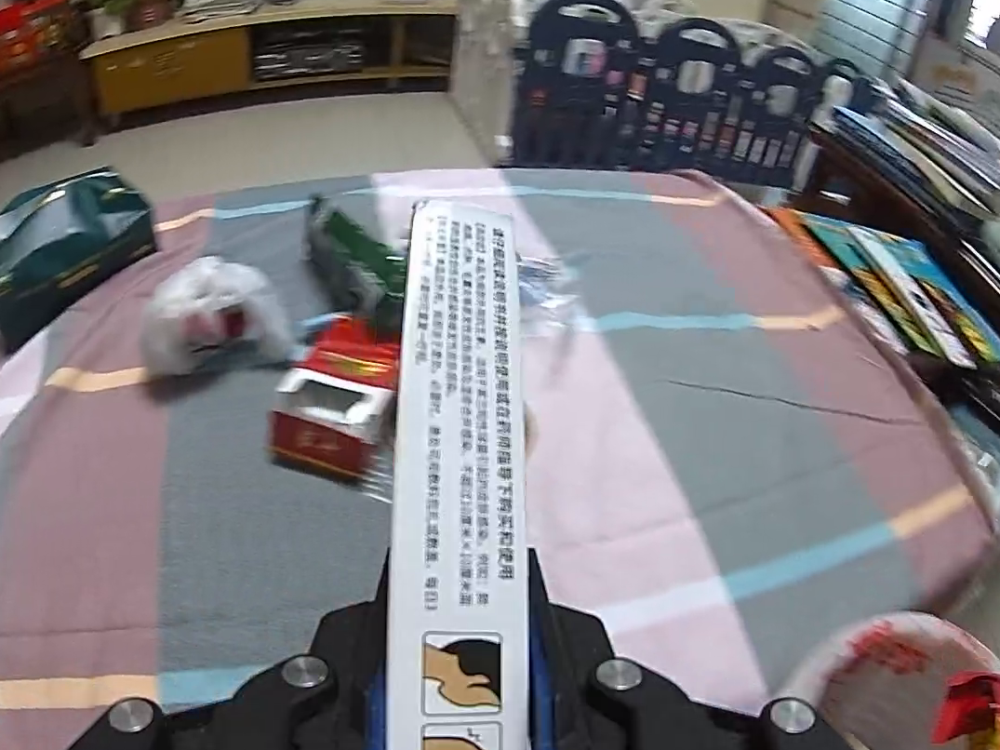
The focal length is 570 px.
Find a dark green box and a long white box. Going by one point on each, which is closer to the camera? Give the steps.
Dark green box: pixel (60, 255), depth ≈ 33.6 cm
Long white box: pixel (460, 553), depth ≈ 9.0 cm
Comparison: 9.0 < 33.6
Closer: long white box
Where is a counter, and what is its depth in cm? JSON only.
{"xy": [715, 422], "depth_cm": 34.6}
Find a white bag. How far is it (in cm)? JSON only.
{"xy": [213, 315], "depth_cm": 31.6}
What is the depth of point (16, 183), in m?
1.54
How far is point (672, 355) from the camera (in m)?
0.38
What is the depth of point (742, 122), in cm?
150.2
